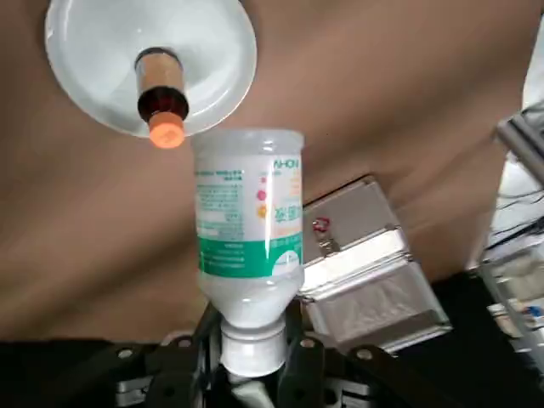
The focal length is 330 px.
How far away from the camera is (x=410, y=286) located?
2.263 feet

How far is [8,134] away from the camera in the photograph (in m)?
0.35

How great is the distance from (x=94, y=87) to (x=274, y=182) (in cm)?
29.6

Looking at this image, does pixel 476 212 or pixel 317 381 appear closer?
pixel 317 381

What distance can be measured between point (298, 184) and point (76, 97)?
0.958ft

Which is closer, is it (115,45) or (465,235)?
(115,45)

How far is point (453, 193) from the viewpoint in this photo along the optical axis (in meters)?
0.80

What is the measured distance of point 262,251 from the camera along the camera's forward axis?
0.12 meters

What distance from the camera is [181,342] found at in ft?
0.36

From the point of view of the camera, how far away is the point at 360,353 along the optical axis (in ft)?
0.34

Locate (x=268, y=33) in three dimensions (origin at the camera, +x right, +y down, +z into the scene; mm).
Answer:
(-5, -179, 335)

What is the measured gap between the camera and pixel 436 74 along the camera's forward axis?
446mm

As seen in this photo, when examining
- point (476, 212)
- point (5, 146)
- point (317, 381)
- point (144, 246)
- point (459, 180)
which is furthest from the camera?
point (476, 212)

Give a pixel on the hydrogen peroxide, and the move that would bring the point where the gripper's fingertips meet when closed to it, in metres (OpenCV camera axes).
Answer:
[249, 246], offset (0.000, -0.037, -0.036)

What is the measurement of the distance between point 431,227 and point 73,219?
901 mm

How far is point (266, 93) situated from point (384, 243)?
37.5 cm

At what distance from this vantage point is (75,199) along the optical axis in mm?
466

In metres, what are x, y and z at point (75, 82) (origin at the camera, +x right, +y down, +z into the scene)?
(-0.189, -0.120, 0.311)
